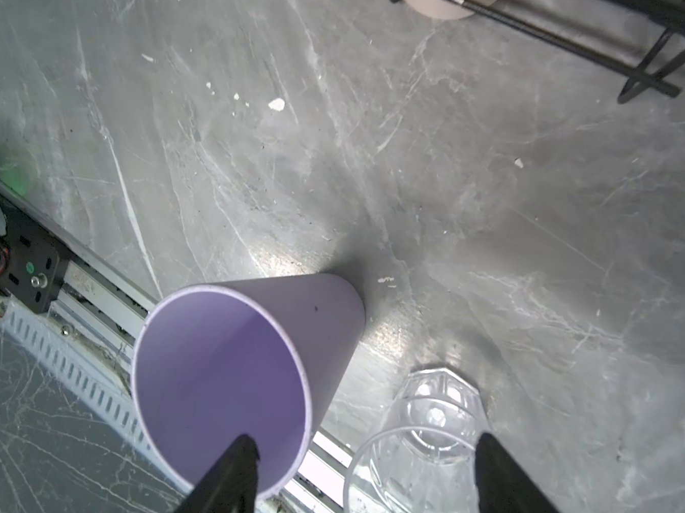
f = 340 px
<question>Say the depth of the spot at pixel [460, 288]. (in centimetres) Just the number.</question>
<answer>22.9</answer>
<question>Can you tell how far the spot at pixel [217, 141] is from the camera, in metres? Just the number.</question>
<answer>0.278</answer>
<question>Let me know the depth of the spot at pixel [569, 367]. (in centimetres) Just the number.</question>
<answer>21.2</answer>
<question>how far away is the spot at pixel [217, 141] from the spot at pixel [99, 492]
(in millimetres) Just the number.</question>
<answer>351</answer>
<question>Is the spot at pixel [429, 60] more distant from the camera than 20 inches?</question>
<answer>No</answer>
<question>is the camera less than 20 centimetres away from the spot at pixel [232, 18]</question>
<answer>No</answer>
